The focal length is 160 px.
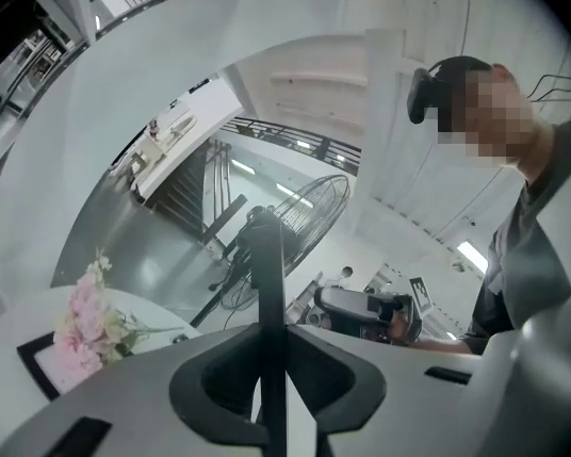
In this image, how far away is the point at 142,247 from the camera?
162.0 centimetres

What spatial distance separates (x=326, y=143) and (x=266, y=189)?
6.452 ft

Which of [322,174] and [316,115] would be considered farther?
[316,115]

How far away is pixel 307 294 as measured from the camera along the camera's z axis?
3194mm

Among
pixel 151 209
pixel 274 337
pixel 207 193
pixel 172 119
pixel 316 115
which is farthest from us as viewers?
pixel 316 115

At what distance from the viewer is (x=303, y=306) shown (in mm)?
3097

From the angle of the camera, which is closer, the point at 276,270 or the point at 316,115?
the point at 276,270

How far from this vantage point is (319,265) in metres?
3.416

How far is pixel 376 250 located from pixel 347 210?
117.7cm

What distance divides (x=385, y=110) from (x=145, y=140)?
9.806 feet

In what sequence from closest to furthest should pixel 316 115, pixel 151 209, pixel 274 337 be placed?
pixel 274 337, pixel 151 209, pixel 316 115

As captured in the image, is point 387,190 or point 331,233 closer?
point 387,190

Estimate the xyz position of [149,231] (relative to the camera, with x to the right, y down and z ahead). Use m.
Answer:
(-1.912, 0.010, 1.831)

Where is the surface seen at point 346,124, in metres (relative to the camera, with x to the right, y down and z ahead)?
(2.032, -3.431, 4.728)

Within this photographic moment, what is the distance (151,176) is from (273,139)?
137.86 inches

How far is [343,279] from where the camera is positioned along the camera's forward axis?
3.198 metres

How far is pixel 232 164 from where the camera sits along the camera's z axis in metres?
4.955

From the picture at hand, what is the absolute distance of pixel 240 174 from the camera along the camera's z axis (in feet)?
16.064

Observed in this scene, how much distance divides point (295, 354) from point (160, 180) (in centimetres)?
263.0

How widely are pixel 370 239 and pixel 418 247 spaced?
109.2cm

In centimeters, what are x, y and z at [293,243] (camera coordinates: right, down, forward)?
(3.7, 6.9, 73.8)

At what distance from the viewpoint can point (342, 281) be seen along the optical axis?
3.183m

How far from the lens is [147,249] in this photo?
1698 millimetres
